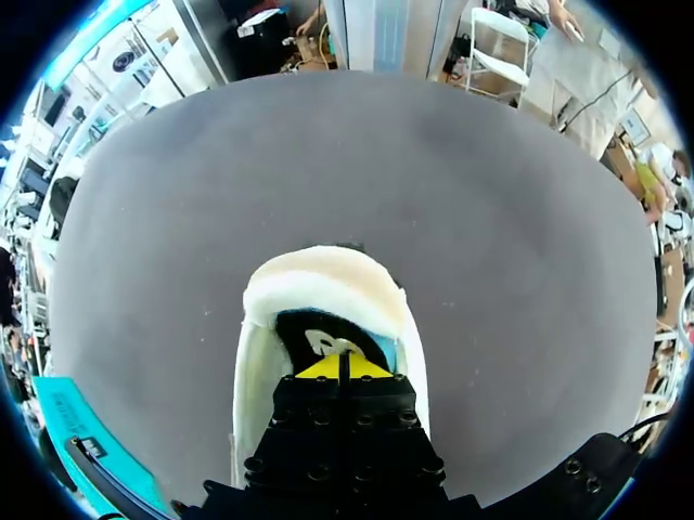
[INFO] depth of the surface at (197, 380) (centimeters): 16.3
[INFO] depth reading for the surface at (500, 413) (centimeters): 13.9
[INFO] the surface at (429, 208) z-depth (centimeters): 18.6
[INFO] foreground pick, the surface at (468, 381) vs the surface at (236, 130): surface at (468, 381)
